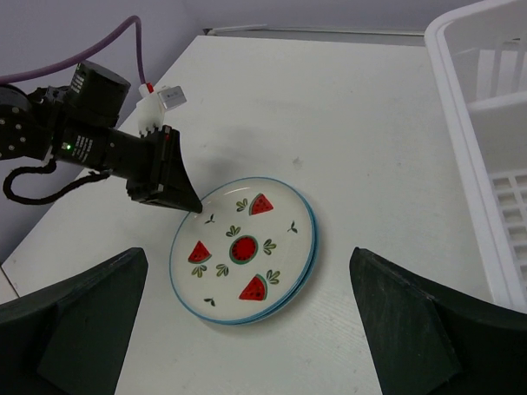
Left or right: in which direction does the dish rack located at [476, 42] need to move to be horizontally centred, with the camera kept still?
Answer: Left.
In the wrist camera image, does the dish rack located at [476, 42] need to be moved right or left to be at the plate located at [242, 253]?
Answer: Left.
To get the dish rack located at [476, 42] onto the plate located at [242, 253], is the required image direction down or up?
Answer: Down.
